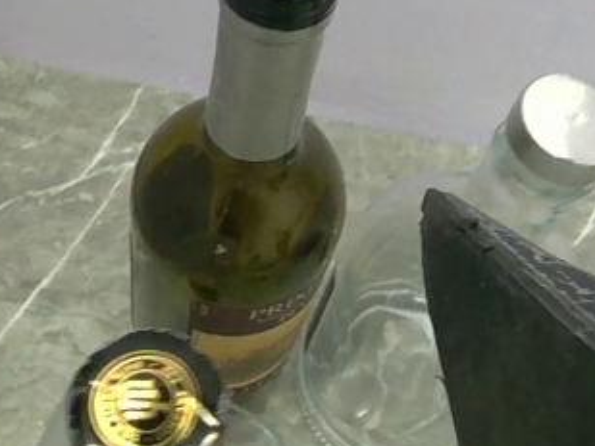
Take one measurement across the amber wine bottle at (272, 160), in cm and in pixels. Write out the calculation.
True span ≈ 6.3 cm
Edges: (162, 123), (343, 184)
Span in the image = √((343 - 162)² + (184 - 123)²) = 191 px
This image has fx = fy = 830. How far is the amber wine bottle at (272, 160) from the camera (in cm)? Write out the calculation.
Distance = focal length · true span / span in the image = 830 · 6.3 / 191 = 27.4 cm
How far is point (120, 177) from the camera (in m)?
0.496
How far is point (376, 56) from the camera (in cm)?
49.8
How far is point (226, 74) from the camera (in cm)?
22.1
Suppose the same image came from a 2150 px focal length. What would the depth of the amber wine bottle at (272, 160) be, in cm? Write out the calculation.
Distance = focal length · true span / span in the image = 2150 · 6.3 / 191 = 70.9 cm
